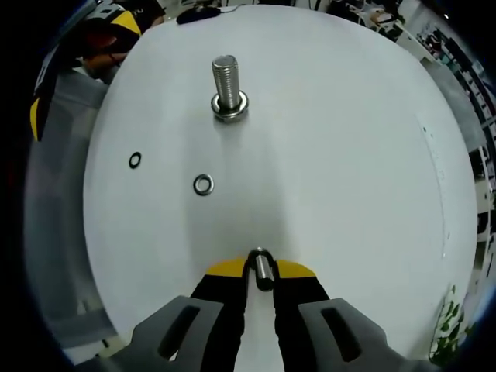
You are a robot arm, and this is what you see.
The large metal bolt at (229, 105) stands 6.5 cm high.
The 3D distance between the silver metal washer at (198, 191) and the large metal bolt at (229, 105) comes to 8.1 cm.
